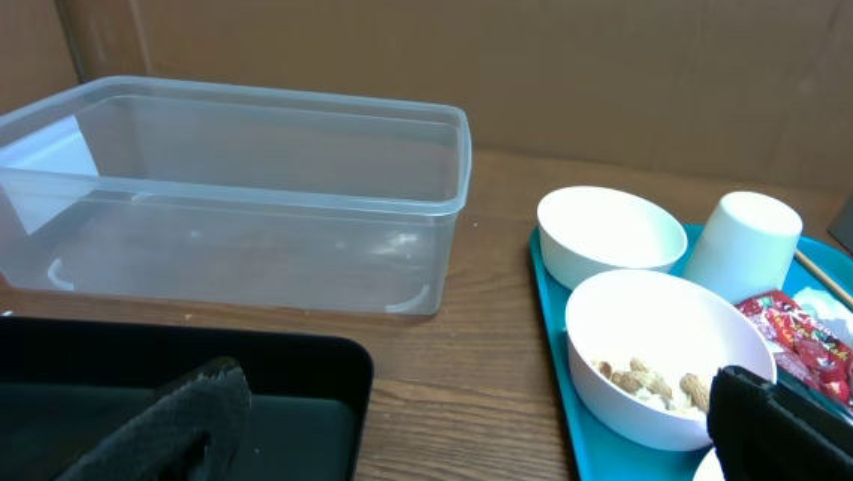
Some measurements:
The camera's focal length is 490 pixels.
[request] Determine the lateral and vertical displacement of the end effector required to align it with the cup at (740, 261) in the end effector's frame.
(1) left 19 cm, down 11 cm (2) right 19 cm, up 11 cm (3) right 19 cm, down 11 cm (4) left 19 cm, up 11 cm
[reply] 3
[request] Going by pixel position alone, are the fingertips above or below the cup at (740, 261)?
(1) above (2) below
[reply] 2
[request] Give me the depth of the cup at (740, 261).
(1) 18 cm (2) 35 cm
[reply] 2
